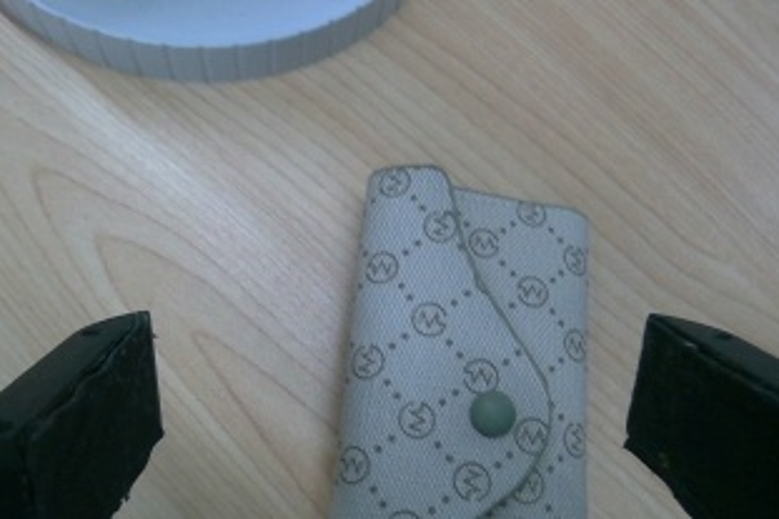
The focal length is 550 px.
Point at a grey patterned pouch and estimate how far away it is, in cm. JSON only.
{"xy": [457, 512], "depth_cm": 11.9}
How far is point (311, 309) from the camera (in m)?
0.155
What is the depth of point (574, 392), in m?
0.139
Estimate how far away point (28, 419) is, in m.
0.060
